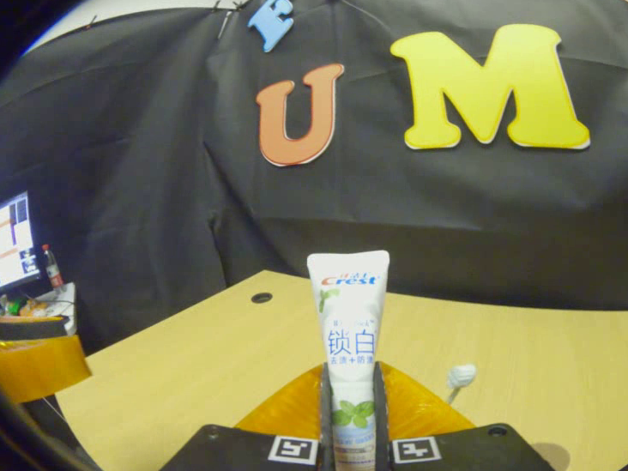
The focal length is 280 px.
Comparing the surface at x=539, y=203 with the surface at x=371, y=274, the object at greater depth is the surface at x=539, y=203.
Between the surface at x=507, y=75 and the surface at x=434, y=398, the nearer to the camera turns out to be the surface at x=434, y=398.
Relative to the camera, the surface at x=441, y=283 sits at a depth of 0.520 meters.
